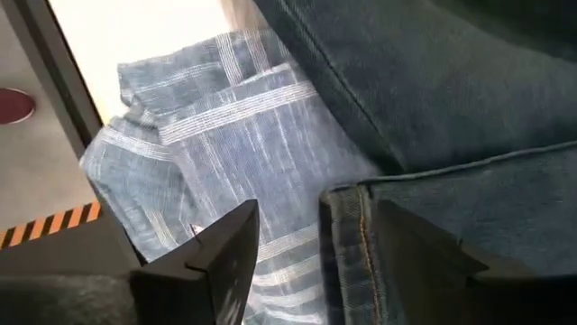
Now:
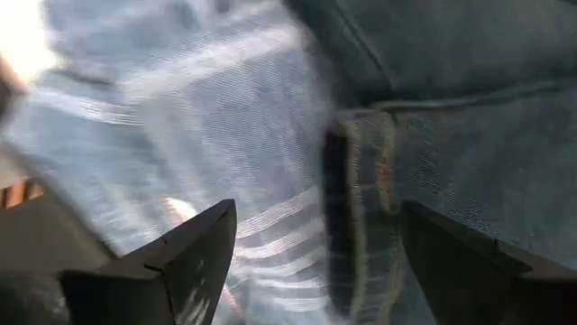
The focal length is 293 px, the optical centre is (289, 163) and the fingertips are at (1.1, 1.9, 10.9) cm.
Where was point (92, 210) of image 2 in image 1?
[134, 230]
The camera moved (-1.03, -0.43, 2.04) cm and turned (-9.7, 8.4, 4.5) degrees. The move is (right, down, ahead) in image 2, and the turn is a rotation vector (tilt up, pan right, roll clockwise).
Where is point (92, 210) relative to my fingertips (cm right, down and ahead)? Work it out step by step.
In image 1: (134, 230)
Lens distortion: small
With the camera's turn undone = (134, 230) rotated by (9.7, -8.4, -4.5) degrees = (84, 197)
Disparity in y = 197 - 210 = -13 px
Pixels from centre = 197 - 163 = 34 px
Depth = (focal length * move down - pixels from centre * move ahead) / disparity = (293 * (-0.43) - 34 * 2.04) / (-13) = (-125.99 - 69.36) / (-13) = -195.35 / (-13) = 15.0 cm
Right of the camera = (x - centre x) * depth / focal length = (92 - 289) * 15.0 / 293 = -10.1 cm
Down from the camera = (y - centre y) * depth / focal length = (210 - 163) * 15.0 / 293 = 2.4 cm
From the fingertips = (right, down, depth) - fingertips = (-10.1, 2.4, 15.0) - (1.1, 1.9, 10.9) = (-11.2, 0.5, 4.1) cm
Between the fingers? no
